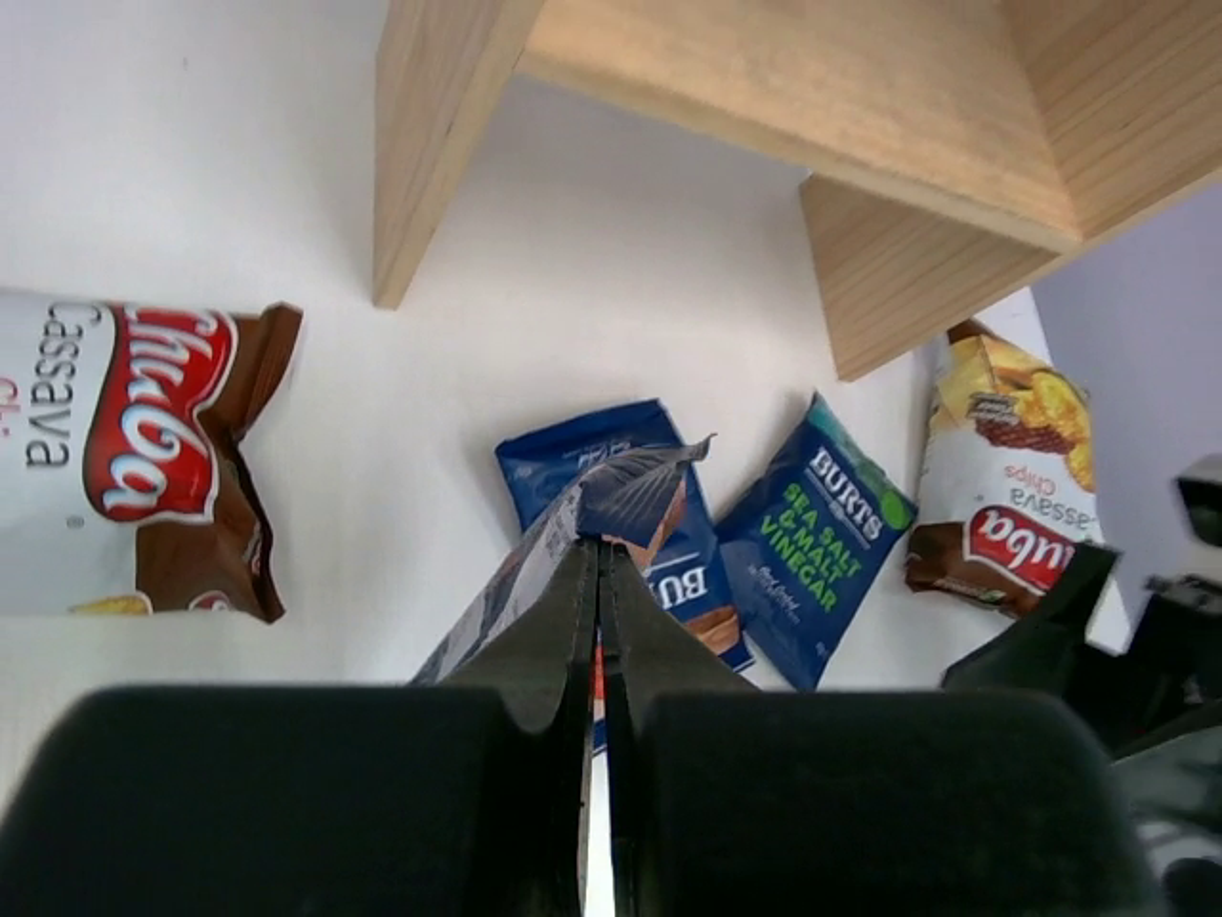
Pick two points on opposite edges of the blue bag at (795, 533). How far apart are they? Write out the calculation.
True size ≈ 11.5 cm
Endpoints: (745, 495), (867, 587)
Size in the image = sqrt((867 - 745)^2 + (587 - 495)^2) = 153 px
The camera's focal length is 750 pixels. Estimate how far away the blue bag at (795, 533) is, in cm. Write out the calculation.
Distance from the camera = focal length * true size / size in the image = 750 * 11.5 / 153 = 56.4 cm
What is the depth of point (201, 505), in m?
0.312
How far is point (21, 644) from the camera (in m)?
0.324
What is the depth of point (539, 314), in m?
0.510
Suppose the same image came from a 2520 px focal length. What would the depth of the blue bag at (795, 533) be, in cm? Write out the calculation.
Distance from the camera = focal length * true size / size in the image = 2520 * 11.5 / 153 = 189.4 cm
